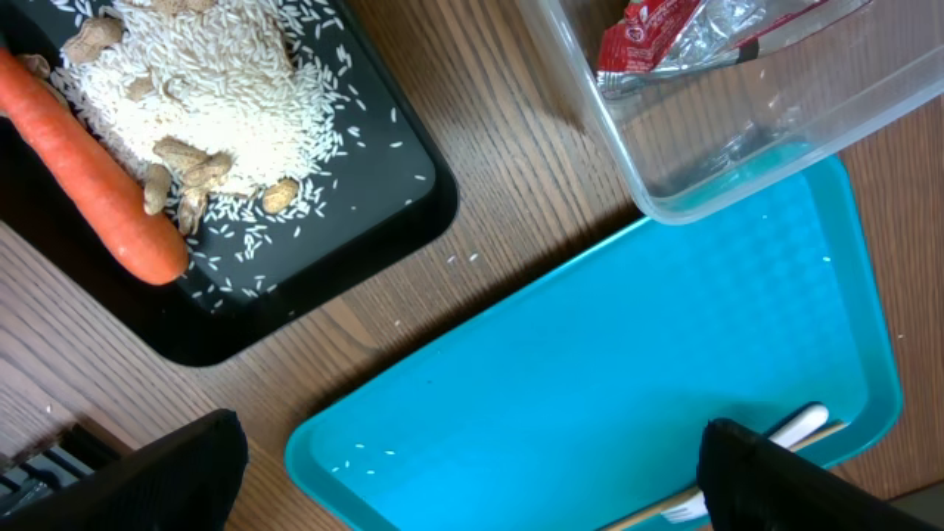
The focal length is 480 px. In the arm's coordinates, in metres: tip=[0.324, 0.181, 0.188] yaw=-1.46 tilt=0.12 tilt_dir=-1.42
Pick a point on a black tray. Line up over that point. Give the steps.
Black tray: pixel (356, 241)
Spot straight below the gripper: (429, 175)
Gap right in the picture ≈ -0.044 m
Gap up in the picture ≈ -0.038 m
Picture right, in the arm's axes = (cos(yaw), sin(yaw)) = (cos(-1.46), sin(-1.46)) = (0.111, -0.994)
Picture up, in the arm's axes = (-sin(yaw), cos(yaw)) = (0.994, 0.111)
Move = gap right × picture right + gap up × picture up = -0.044 × (0.111, -0.994) + (-0.038) × (0.994, 0.111) = (-0.043, 0.040) m
Target = tip + move = (0.324, 0.181) + (-0.043, 0.040) = (0.281, 0.221) m
Distance to move = √((-0.043)² + 0.040²) = 0.059 m
Already lined up (within 0.02 m)? 0.059 ≥ 0.02, so no
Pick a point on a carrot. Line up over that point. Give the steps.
Carrot: pixel (142, 241)
Spot straight below the gripper: (429, 175)
Gap right in the picture ≈ -0.146 m
Gap up in the picture ≈ -0.023 m
Picture right, in the arm's axes = (cos(yaw), sin(yaw)) = (cos(-1.46), sin(-1.46)) = (0.111, -0.994)
Picture up, in the arm's axes = (-sin(yaw), cos(yaw)) = (0.994, 0.111)
Move = gap right × picture right + gap up × picture up = -0.146 × (0.111, -0.994) + (-0.023) × (0.994, 0.111) = (-0.039, 0.143) m
Target = tip + move = (0.324, 0.181) + (-0.039, 0.143) = (0.285, 0.324) m
Distance to move = √((-0.039)² + 0.143²) = 0.148 m
Already lined up (within 0.02 m)? 0.148 ≥ 0.02, so no
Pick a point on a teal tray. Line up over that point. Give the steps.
Teal tray: pixel (525, 428)
Spot straight below the gripper: (429, 175)
Gap right in the picture ≈ 0.068 m
Gap up in the picture ≈ -0.197 m
Picture right, in the arm's axes = (cos(yaw), sin(yaw)) = (cos(-1.46), sin(-1.46)) = (0.111, -0.994)
Picture up, in the arm's axes = (-sin(yaw), cos(yaw)) = (0.994, 0.111)
Move = gap right × picture right + gap up × picture up = 0.068 × (0.111, -0.994) + (-0.197) × (0.994, 0.111) = (-0.188, -0.089) m
Target = tip + move = (0.324, 0.181) + (-0.188, -0.089) = (0.136, 0.092) m
Distance to move = √((-0.188)² + (-0.089)²) = 0.208 m
Already lined up (within 0.02 m)? 0.208 ≥ 0.02, so no
